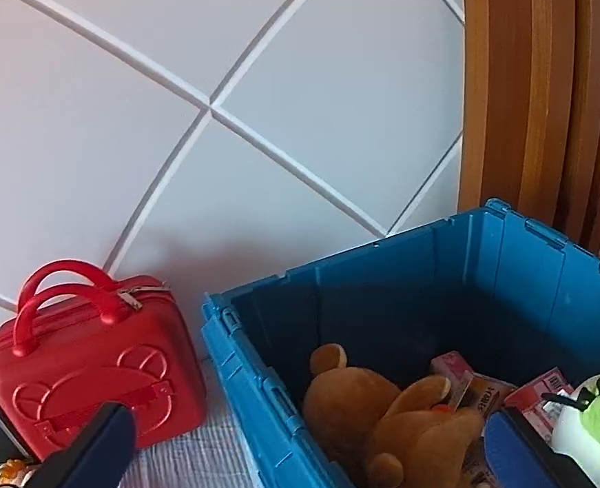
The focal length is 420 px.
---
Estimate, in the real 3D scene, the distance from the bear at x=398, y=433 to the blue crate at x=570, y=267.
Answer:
The distance is about 307 mm.
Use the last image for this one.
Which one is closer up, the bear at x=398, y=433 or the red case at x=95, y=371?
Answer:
It's the bear.
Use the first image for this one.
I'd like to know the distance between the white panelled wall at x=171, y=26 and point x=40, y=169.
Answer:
The distance is about 268 mm.
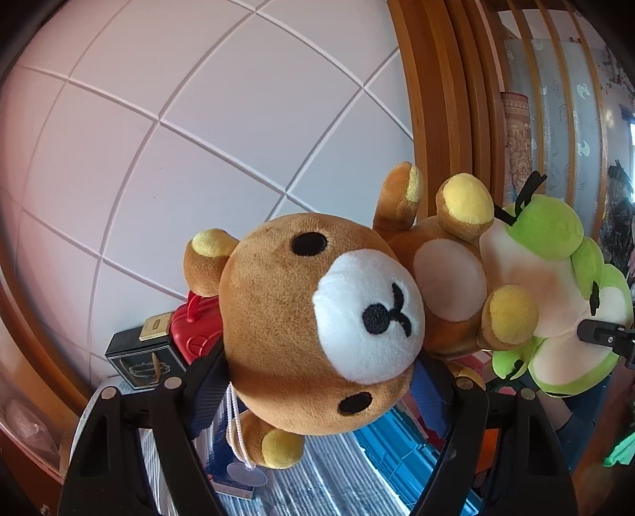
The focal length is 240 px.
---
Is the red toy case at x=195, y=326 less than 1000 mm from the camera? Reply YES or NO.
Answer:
YES
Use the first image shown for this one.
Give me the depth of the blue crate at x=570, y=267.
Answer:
Looks like 427 mm.
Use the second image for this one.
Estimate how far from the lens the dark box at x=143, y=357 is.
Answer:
Roughly 548 mm.
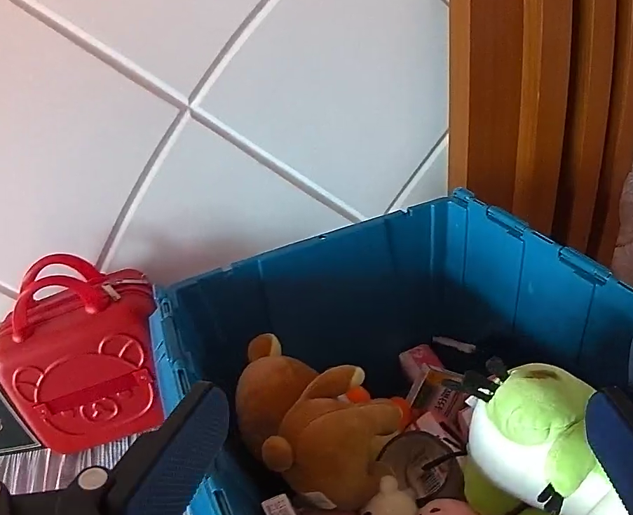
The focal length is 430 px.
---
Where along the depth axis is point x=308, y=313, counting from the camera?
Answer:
Point x=308, y=313 sits about 526 mm away.
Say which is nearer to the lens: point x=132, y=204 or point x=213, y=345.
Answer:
Pretty sure it's point x=213, y=345.
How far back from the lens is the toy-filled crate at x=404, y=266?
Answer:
That's 559 mm.
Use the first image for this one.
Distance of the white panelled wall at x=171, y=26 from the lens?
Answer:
Approximately 511 mm.
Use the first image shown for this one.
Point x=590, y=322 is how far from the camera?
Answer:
408 mm from the camera.
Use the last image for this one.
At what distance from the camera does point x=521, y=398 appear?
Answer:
It's roughly 222 mm from the lens.
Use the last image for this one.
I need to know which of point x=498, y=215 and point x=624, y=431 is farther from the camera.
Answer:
Point x=498, y=215, by depth.
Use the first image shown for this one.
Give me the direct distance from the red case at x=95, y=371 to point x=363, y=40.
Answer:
Just about 626 mm.
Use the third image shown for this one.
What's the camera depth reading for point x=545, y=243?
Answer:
The depth is 412 mm.
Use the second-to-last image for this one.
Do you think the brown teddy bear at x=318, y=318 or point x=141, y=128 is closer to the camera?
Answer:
Looks like the brown teddy bear at x=318, y=318.
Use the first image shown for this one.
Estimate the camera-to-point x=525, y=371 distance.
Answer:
It's about 513 mm away.
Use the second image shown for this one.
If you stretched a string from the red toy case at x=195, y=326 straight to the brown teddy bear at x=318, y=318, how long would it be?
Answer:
About 559 mm apart.
